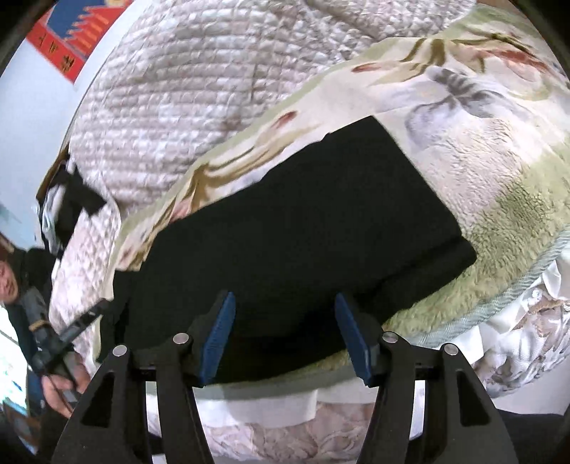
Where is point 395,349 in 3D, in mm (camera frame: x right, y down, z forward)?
(41, 40, 66)

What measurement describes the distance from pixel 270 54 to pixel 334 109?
0.820 feet

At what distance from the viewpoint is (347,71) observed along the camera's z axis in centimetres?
28.6

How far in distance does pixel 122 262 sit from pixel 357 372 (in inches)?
23.18

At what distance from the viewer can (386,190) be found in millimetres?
134

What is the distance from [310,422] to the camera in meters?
0.110

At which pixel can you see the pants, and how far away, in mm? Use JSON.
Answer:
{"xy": [302, 221], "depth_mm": 163}

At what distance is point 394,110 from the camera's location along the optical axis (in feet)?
0.616

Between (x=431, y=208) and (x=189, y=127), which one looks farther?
(x=189, y=127)

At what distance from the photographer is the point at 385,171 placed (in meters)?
0.142

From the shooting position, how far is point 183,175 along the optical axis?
0.514m

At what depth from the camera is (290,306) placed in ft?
0.437

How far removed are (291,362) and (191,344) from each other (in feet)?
0.259

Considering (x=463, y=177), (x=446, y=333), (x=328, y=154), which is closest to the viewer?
(x=446, y=333)

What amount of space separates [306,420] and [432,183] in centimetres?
19.0

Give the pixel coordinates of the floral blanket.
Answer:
(498, 160)

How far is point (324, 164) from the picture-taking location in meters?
0.176

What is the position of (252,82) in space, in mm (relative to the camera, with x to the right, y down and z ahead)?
(-69, -346, 391)
